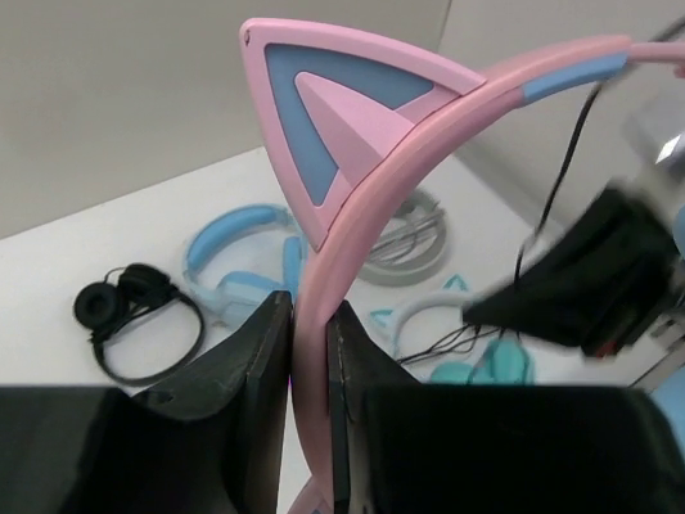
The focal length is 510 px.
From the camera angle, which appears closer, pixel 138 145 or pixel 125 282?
pixel 125 282

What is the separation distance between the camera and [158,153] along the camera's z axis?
82.3 cm

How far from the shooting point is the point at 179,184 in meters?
0.873

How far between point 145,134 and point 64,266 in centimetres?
23.8

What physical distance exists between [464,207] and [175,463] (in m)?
0.897

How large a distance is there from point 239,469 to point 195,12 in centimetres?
74.1

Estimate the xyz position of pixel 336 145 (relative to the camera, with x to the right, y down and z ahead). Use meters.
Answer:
(-0.001, -0.024, 0.111)

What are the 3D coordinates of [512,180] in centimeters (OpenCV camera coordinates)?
(32.6, -14.8, 97.6)

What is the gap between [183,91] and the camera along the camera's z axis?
76.5 centimetres

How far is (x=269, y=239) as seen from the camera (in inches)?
32.28

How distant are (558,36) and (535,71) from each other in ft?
2.679

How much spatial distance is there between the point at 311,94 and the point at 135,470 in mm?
84

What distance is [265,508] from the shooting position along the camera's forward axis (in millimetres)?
96

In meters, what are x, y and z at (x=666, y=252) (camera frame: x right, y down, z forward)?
(0.181, -0.003, 0.284)

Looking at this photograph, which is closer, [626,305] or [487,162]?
[626,305]

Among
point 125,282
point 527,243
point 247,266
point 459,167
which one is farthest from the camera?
point 459,167

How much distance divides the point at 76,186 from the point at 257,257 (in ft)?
1.006

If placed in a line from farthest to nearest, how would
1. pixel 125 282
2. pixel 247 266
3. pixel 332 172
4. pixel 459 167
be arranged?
pixel 459 167
pixel 247 266
pixel 125 282
pixel 332 172

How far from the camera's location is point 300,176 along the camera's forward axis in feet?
0.375

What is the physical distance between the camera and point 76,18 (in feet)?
1.977

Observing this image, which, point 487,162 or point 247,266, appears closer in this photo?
point 247,266

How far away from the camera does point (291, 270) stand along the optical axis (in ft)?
2.255

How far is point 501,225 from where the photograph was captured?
893mm
